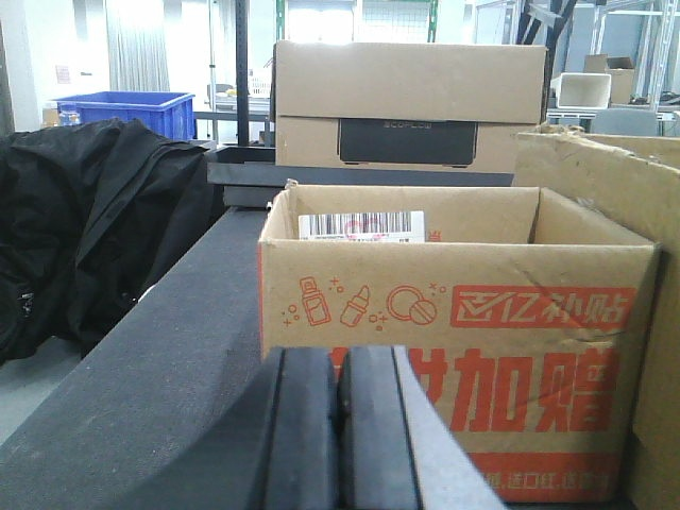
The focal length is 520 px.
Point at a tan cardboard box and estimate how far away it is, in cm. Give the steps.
Pixel: (517, 310)
Endpoints: (261, 299), (638, 363)
Size in pixels = sqrt((638 - 261)**2 + (363 - 299)**2) = 382 px
True size ~ 19.9 cm
Distance = focal length * true size / size in pixels = 520 * 19.9 / 382 = 27.1 cm
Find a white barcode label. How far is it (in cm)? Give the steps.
Pixel: (405, 225)
Endpoints: (299, 226), (424, 226)
Size in pixels = 424 - 299 = 125 px
True size ~ 9.5 cm
Distance = focal length * true size / size in pixels = 520 * 9.5 / 125 = 39.5 cm
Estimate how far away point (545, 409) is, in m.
0.282
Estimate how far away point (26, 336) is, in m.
1.103
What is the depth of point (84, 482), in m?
0.308
